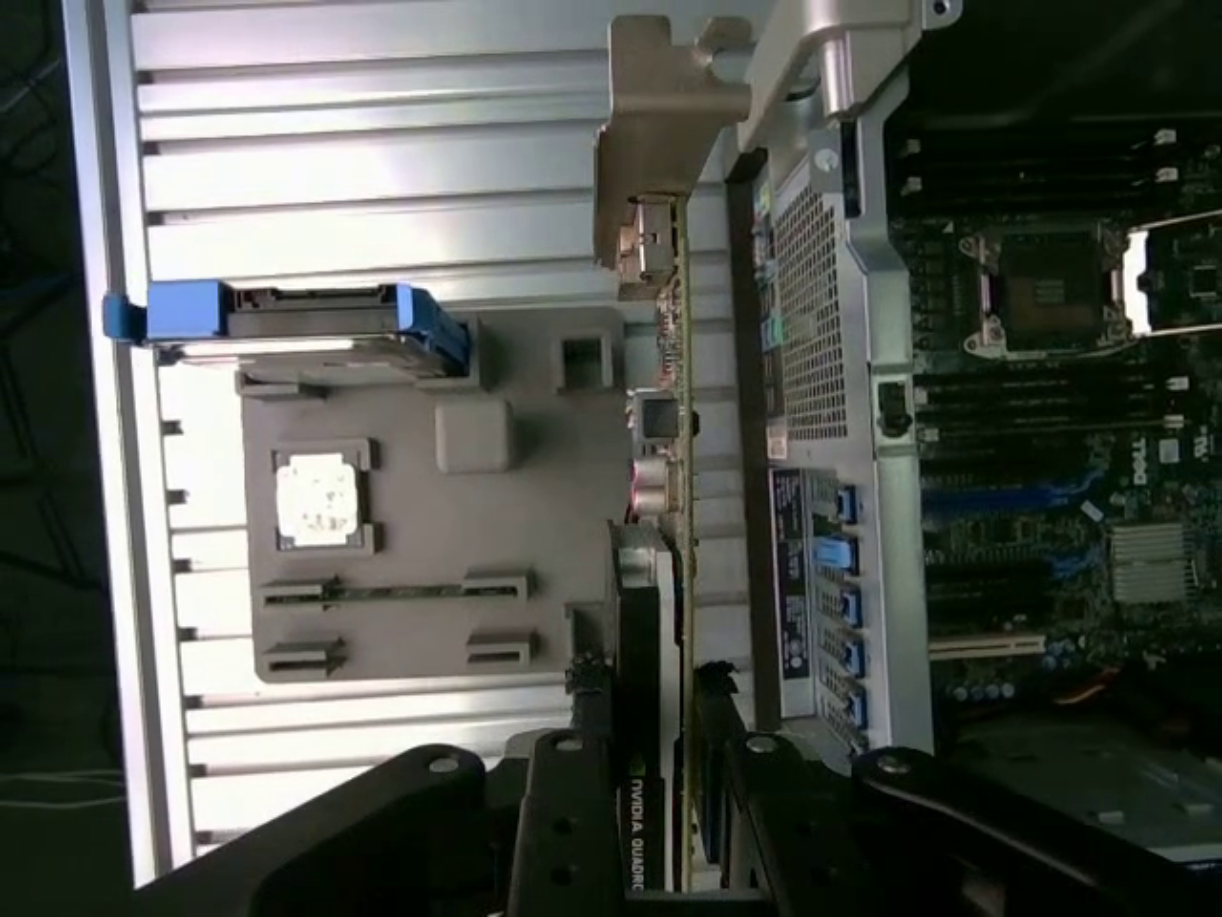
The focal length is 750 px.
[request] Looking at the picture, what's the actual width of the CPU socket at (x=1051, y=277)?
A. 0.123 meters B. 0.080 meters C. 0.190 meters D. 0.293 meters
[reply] B.
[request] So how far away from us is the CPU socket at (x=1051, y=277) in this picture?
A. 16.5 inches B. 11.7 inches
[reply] A.
